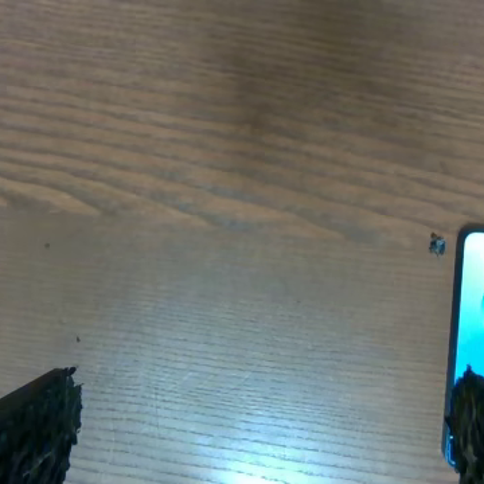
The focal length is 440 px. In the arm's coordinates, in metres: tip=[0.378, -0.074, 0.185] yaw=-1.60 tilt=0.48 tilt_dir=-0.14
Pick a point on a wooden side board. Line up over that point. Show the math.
Wooden side board: at (254, 344)
Where the gripper would land: (249, 300)
Offset right in the image ≈ 0.004 m
Offset up in the image ≈ -0.029 m
Image right, in the arm's axes = (cos(yaw), sin(yaw)) = (cos(-1.60), sin(-1.60)) = (-0.029, -1.000)
Image up, in the arm's axes = (-sin(yaw), cos(yaw)) = (1.000, -0.029)
Move = offset right × image right + offset up × image up = 0.004 × (-0.029, -1.000) + (-0.029) × (1.000, -0.029) = (-0.029, -0.003) m
Goal = tip + move = (0.378, -0.074) + (-0.029, -0.003) = (0.349, -0.077) m
Length of the move = √((-0.029)² + (-0.003)²) = 0.029 m
Lined up before the move (within 0.02 m)? 0.029 ≥ 0.02, so no
